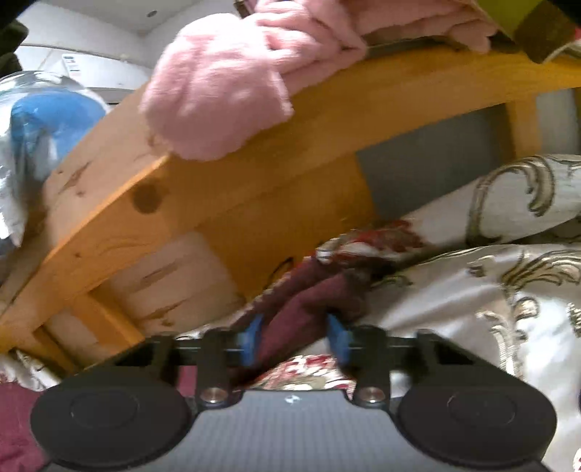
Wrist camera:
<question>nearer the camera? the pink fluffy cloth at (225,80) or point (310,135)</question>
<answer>The pink fluffy cloth at (225,80)</answer>
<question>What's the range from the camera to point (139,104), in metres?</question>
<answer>0.152 m</answer>
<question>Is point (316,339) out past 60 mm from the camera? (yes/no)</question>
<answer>Yes</answer>
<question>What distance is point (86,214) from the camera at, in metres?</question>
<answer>0.168 m</answer>
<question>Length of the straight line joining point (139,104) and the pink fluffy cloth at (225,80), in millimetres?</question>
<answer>104 mm</answer>
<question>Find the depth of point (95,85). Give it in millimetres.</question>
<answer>880 mm</answer>
